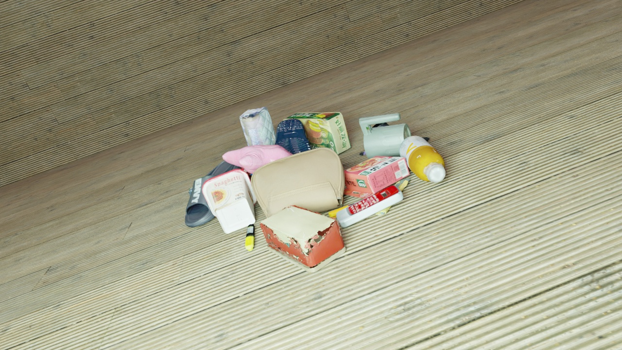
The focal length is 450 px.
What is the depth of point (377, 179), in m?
0.968
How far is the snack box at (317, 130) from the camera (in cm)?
136.8
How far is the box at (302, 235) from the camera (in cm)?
81.9
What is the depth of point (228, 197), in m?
0.995
